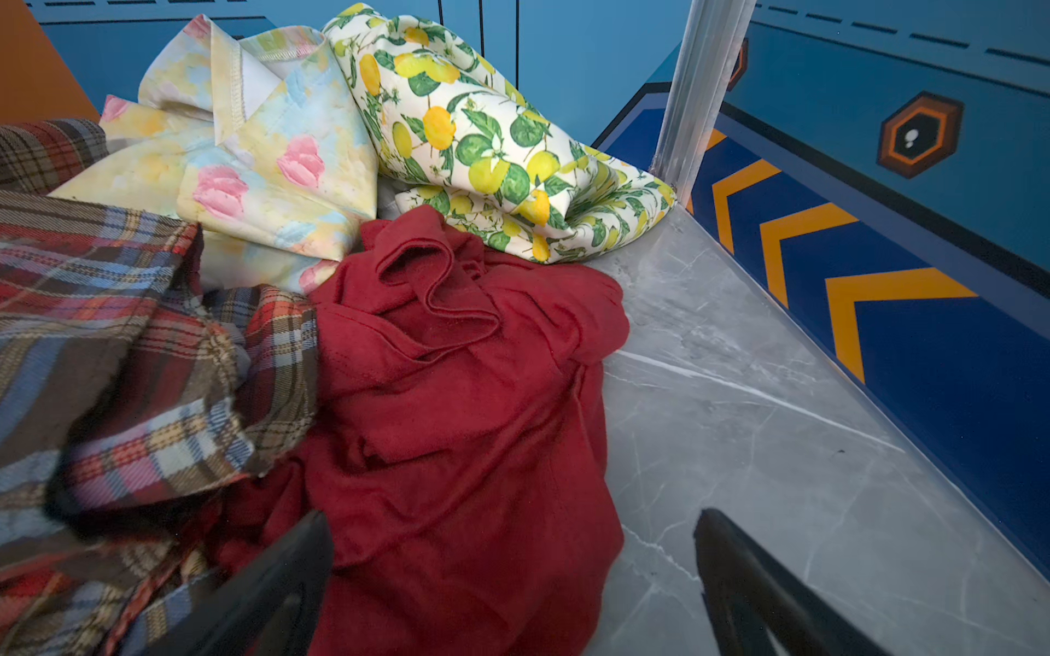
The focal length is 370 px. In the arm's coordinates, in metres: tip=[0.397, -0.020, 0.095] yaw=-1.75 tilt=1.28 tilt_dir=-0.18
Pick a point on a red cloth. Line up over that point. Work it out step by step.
Red cloth: pixel (450, 456)
Going straight down, the gripper lands at: (510, 588)
Offset right in the picture ≈ -0.031 m
Offset up in the picture ≈ 0.056 m
Picture right, in the arm's axes = (cos(yaw), sin(yaw)) = (cos(-1.75), sin(-1.75)) = (-0.178, -0.984)
Picture up, in the arm's axes = (-sin(yaw), cos(yaw)) = (0.984, -0.178)
Move = offset right · picture right + offset up · picture up = -0.031 · (-0.178, -0.984) + 0.056 · (0.984, -0.178) = (0.061, 0.021) m
Goal = tip + move = (0.397, -0.020) + (0.061, 0.021) = (0.458, 0.001) m
Distance to move = √(0.061² + 0.021²) = 0.065 m
Already lined up (within 0.02 m)? 0.065 ≥ 0.02, so no
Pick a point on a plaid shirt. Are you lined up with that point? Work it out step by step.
Plaid shirt: pixel (133, 422)
Going straight down, the gripper lands at: (510, 588)
Offset right in the picture ≈ -0.106 m
Offset up in the picture ≈ 0.024 m
Picture right, in the arm's axes = (cos(yaw), sin(yaw)) = (cos(-1.75), sin(-1.75)) = (-0.178, -0.984)
Picture up, in the arm's axes = (-sin(yaw), cos(yaw)) = (0.984, -0.178)
Move = offset right · picture right + offset up · picture up = -0.106 · (-0.178, -0.984) + 0.024 · (0.984, -0.178) = (0.042, 0.100) m
Goal = tip + move = (0.397, -0.020) + (0.042, 0.100) = (0.439, 0.080) m
Distance to move = √(0.042² + 0.100²) = 0.108 m
Lined up (within 0.02 m)? 0.108 ≥ 0.02, so no
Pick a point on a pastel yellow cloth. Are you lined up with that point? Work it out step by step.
Pastel yellow cloth: pixel (242, 148)
Going straight down, the gripper lands at: (510, 588)
Offset right in the picture ≈ -0.176 m
Offset up in the picture ≈ 0.217 m
Picture right, in the arm's axes = (cos(yaw), sin(yaw)) = (cos(-1.75), sin(-1.75)) = (-0.178, -0.984)
Picture up, in the arm's axes = (-sin(yaw), cos(yaw)) = (0.984, -0.178)
Move = offset right · picture right + offset up · picture up = -0.176 · (-0.178, -0.984) + 0.217 · (0.984, -0.178) = (0.245, 0.135) m
Goal = tip + move = (0.397, -0.020) + (0.245, 0.135) = (0.642, 0.115) m
Distance to move = √(0.245² + 0.135²) = 0.280 m
Lined up (within 0.02 m)? 0.280 ≥ 0.02, so no
